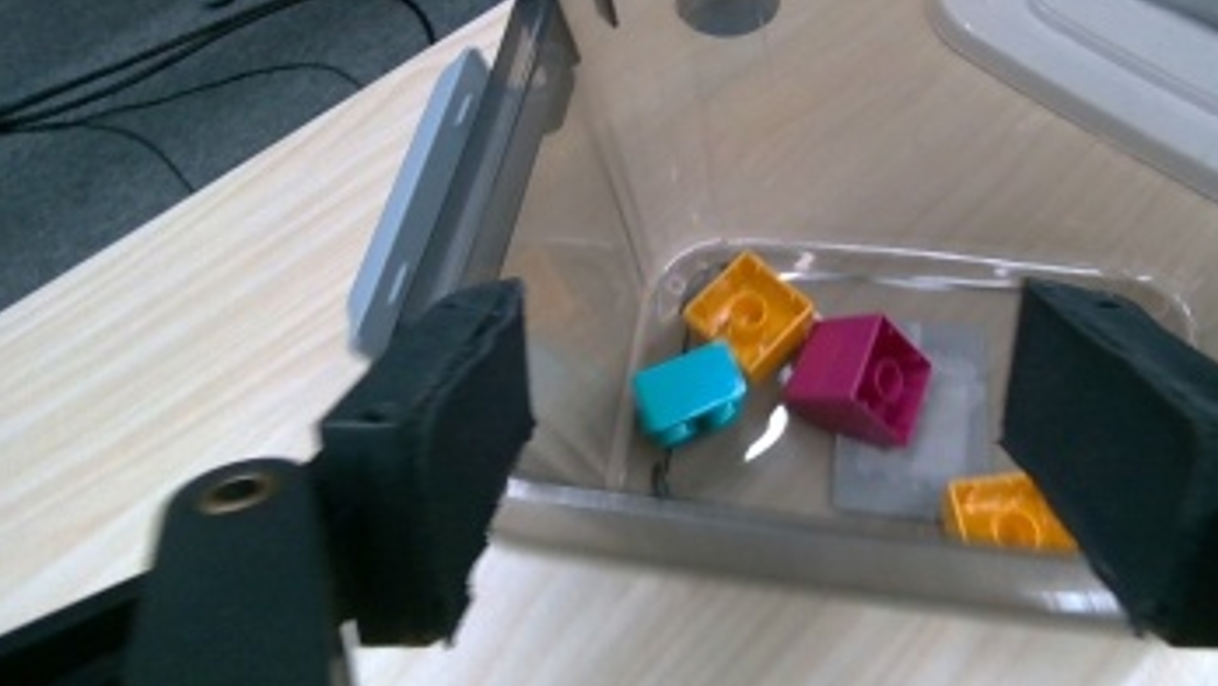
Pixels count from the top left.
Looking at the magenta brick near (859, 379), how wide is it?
1.7 inches
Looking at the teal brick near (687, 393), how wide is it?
0.9 inches
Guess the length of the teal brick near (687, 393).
1.4 inches
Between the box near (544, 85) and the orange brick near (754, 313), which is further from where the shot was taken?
the orange brick
